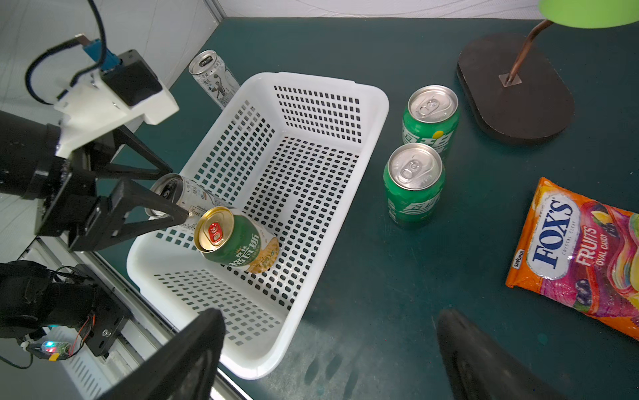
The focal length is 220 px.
You point straight at the silver-white printed can @ (209,71) after moving 8.0 inches to the left and 3.7 inches up.
You point straight at the green can @ (413,171) after moving 3.8 inches to the right and 0.0 inches up.
Measured against the claw, the basket @ (280,157) lies left.
The distance from the fingertips to the gold-topped can @ (231,240) is 7.9 inches.
